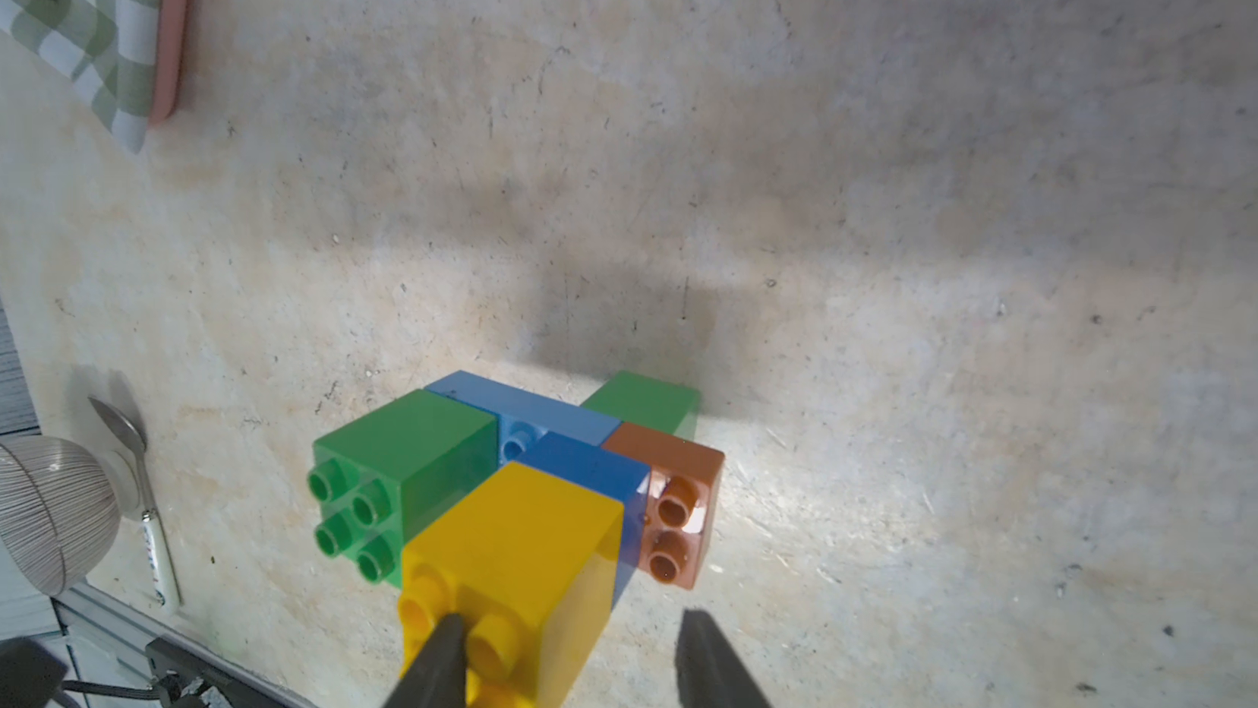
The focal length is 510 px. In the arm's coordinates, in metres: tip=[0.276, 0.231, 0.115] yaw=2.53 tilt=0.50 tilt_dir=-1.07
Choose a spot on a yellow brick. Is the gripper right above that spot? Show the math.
Yellow brick: pixel (512, 564)
Spot straight below the gripper: (585, 623)
Gap right in the image: about -0.011 m
Gap up in the image: about 0.013 m
Image right, in the arm's axes = (cos(yaw), sin(yaw)) = (cos(2.53), sin(2.53)) = (-0.819, 0.574)
Image up, in the arm's axes = (-sin(yaw), cos(yaw)) = (-0.574, -0.819)
Move = gap right * image right + gap up * image up = -0.011 * (-0.819, 0.574) + 0.013 * (-0.574, -0.819) = (0.002, -0.017) m
New position = tip + move = (0.276, 0.231) + (0.002, -0.017) = (0.278, 0.214) m
Length of the move = sqrt(0.002^2 + (-0.017)^2) = 0.017 m
Lined up (within 0.02 m)? 0.017 < 0.02, so yes
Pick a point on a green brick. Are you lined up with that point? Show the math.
Green brick: pixel (648, 402)
Spot straight below the gripper: (585, 623)
Gap right in the image: about -0.017 m, after correcting for the viewing angle (in raw pixels, the point is right of the landing spot)
Gap up in the image: about 0.007 m
Image right, in the arm's axes = (cos(yaw), sin(yaw)) = (cos(2.53), sin(2.53)) = (-0.819, 0.574)
Image up, in the arm's axes = (-sin(yaw), cos(yaw)) = (-0.574, -0.819)
Move = gap right * image right + gap up * image up = -0.017 * (-0.819, 0.574) + 0.007 * (-0.574, -0.819) = (0.010, -0.015) m
New position = tip + move = (0.276, 0.231) + (0.010, -0.015) = (0.286, 0.216) m
Length of the move = sqrt(0.010^2 + (-0.015)^2) = 0.018 m
Lined up (within 0.02 m)? 0.018 < 0.02, so yes
